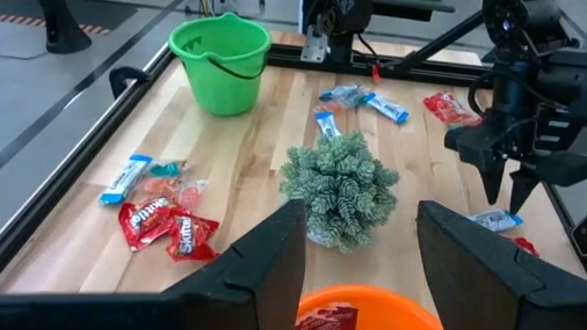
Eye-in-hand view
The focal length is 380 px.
Q: In the frame, is the red packet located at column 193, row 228 to the right or to the left of the orange bowl located at column 357, row 320?
A: left
Q: For reaching the red packet, does the orange bowl located at column 357, row 320 go up or down in the picture?
A: up
